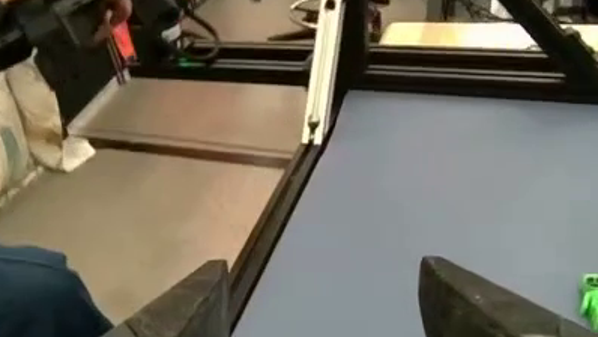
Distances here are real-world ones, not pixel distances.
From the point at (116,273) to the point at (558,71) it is 130.7 cm.
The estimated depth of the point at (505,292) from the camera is 8.5 cm.
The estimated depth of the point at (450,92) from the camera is 50.6 cm.
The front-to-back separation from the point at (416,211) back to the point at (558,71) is 12.0 cm.
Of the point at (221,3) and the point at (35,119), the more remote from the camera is the point at (221,3).
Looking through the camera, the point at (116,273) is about 143.6 cm away.
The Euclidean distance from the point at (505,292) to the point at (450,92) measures 44.8 cm.
